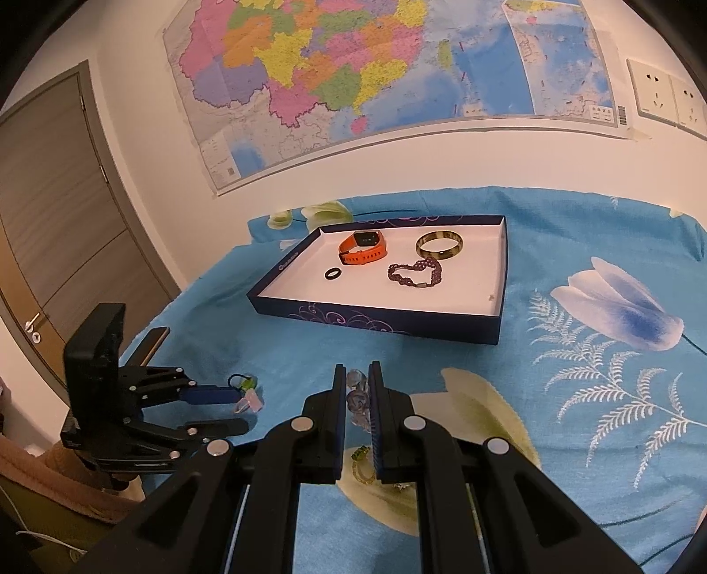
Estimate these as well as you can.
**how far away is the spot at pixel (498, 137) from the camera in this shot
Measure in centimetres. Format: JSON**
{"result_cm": 28.9}

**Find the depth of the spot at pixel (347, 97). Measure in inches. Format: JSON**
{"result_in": 13.6}

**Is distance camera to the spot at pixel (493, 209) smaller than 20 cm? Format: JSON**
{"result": false}

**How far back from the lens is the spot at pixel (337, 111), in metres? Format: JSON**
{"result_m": 0.373}

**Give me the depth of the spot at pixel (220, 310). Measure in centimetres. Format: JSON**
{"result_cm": 38.9}

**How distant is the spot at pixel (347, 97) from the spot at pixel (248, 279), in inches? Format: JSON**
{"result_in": 13.8}

